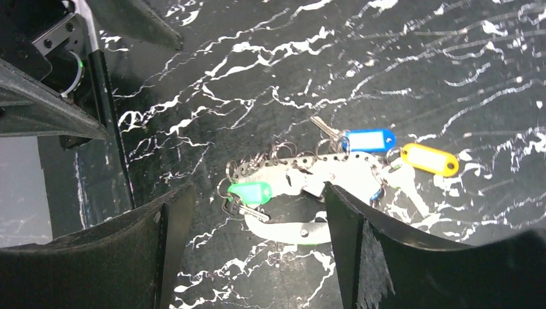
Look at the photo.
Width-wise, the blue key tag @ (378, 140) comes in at 21 mm.
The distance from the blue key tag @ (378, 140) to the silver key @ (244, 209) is 150 mm.
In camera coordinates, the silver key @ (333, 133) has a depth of 280 mm.
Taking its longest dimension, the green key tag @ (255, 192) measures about 39 mm.
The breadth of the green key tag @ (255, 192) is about 22 mm.
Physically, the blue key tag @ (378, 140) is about 43 mm in length.
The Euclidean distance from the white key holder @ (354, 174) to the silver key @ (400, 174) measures 41 mm.
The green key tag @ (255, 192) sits 284 mm from the camera.
